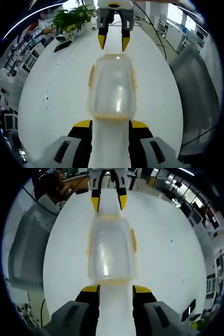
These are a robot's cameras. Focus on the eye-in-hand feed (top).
Relative to the camera, point 111,28 sits at a depth of 19.7 inches.
The camera depth at the white table near 53,87 is 11.0 inches.
Checking point 145,43 against the container near 112,89, the farther from the camera turns out to be point 145,43.
Point 121,91 is at a depth of 9.4 inches.
Between the white table near 53,87 and point 133,80, the distance is 14.2 inches.
Between point 56,58 and point 63,114, the one that comes first in depth is point 63,114.
Point 133,80 is at a depth of 10.0 inches.
